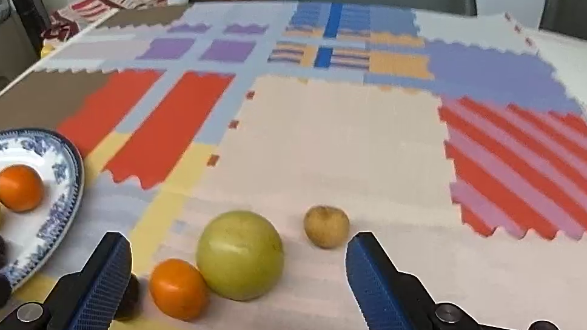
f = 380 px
more remote of the blue-and-white plate and the large green fruit at pixel x=241, y=250 ... the blue-and-white plate
breadth of the large green fruit at pixel x=241, y=250 ... 0.045 meters
distance from the large green fruit at pixel x=241, y=250 to the blue-and-white plate at pixel x=42, y=233 ... 0.152 meters
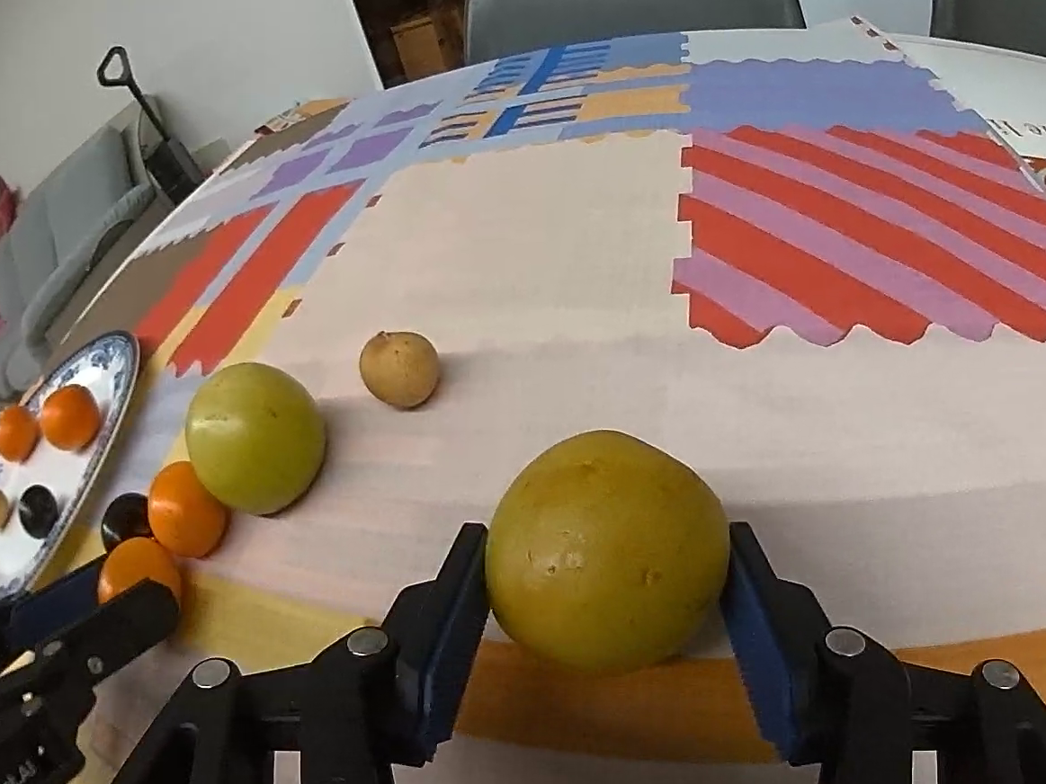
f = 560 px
more remote of the large yellow-green fruit at pixel x=608, y=545 and the small orange fruit at pixel x=183, y=516 ... the small orange fruit
breadth of the large yellow-green fruit at pixel x=608, y=545 ... 0.043 meters
distance from the large yellow-green fruit at pixel x=608, y=545 to the small orange fruit at pixel x=183, y=516 ... 0.145 meters
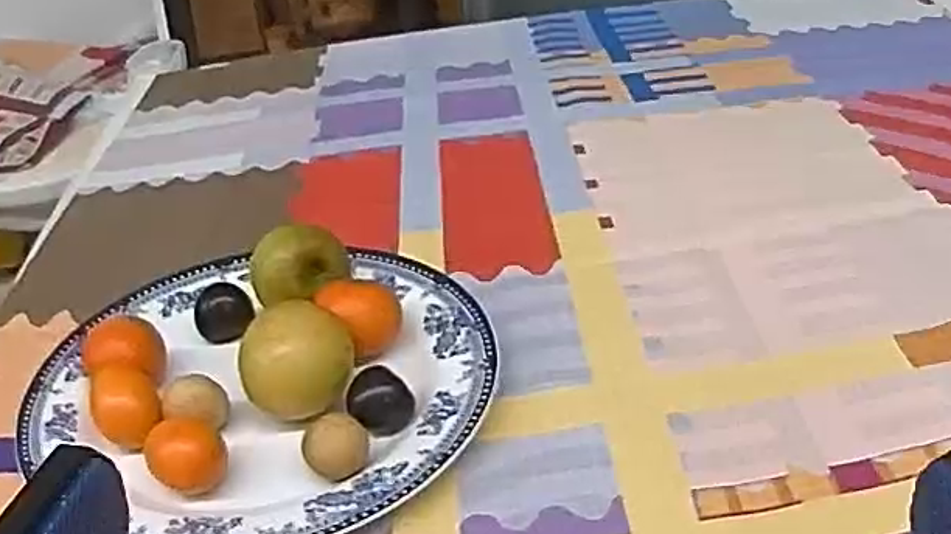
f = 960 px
breadth of the green fruit at pixel x=292, y=359 ... 0.045 meters
distance from the blue-rimmed white plate at pixel x=266, y=505 to the green fruit at pixel x=292, y=359 ... 0.060 meters
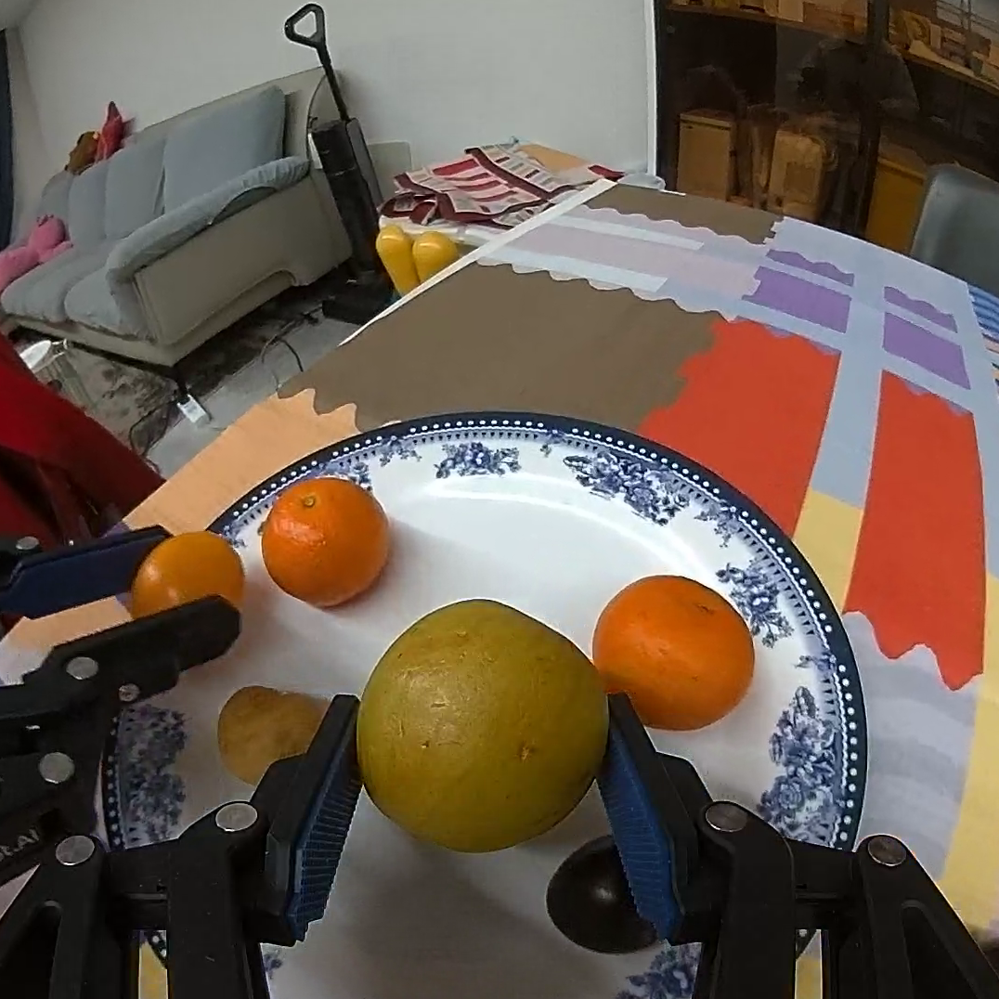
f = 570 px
distance from the blue-and-white plate at pixel x=436, y=993 to the small orange fruit at pixel x=674, y=645 ... 0.097 meters
